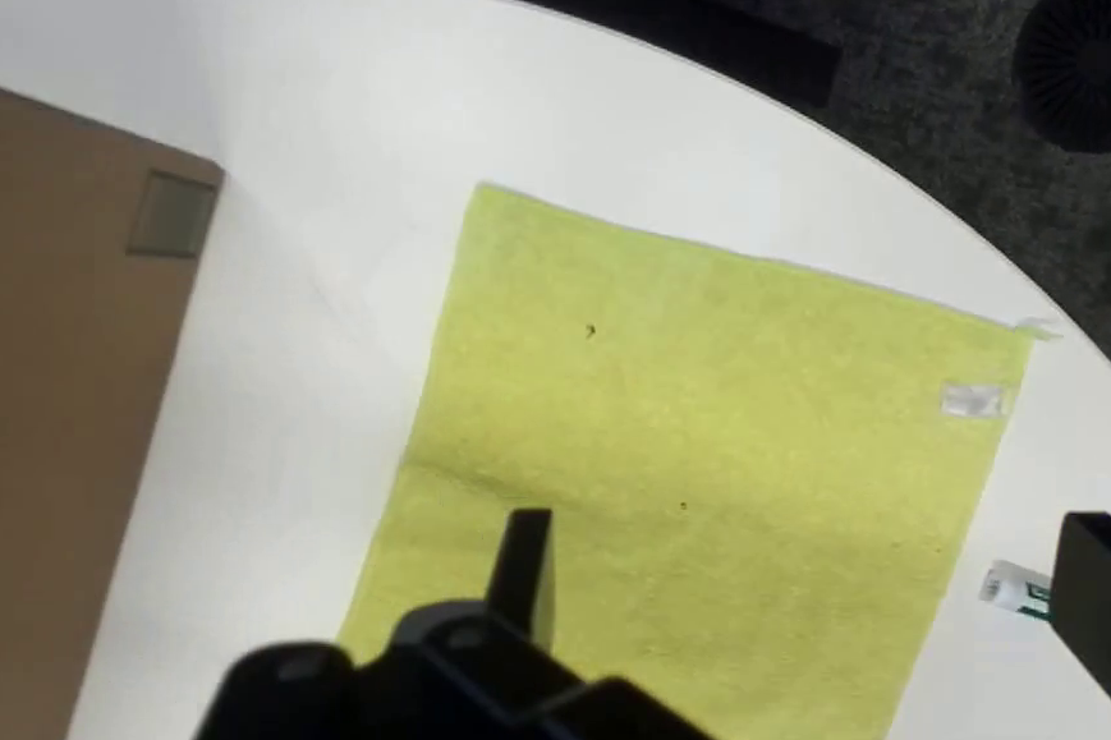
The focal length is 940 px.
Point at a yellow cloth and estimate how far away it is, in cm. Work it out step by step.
Location: (680, 391)
Edges: (416, 420), (953, 563)
Size in the image = sqrt((953 - 416)^2 + (563 - 420)^2) = 556 px
Actual size ≈ 31.2 cm
Depth = focal length * actual size / size in the image = 940 * 31.2 / 556 = 52.7 cm
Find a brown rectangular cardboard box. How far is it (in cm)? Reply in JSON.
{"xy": [9, 219], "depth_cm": 31.7}
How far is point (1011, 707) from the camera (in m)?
0.56
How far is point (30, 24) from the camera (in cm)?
45.1
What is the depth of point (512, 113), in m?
0.48
